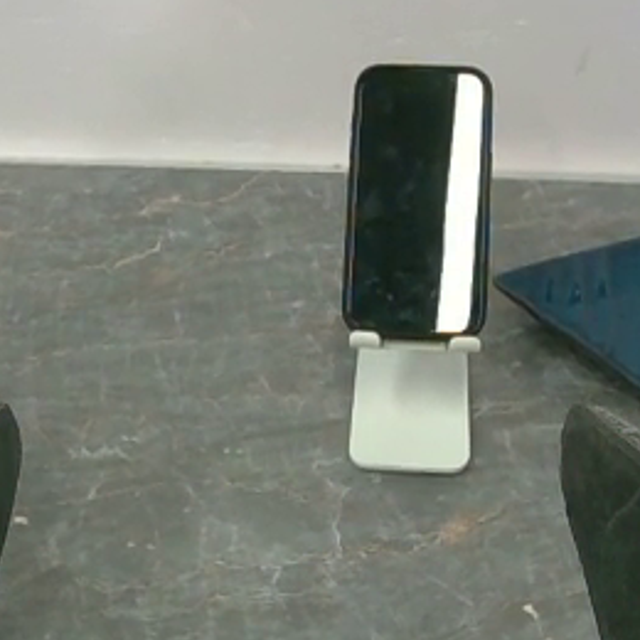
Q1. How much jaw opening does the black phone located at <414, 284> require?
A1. Just about 74 millimeters.

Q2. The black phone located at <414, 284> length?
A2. I'd guess 148 millimeters.

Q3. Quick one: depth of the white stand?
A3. Around 559 millimeters.

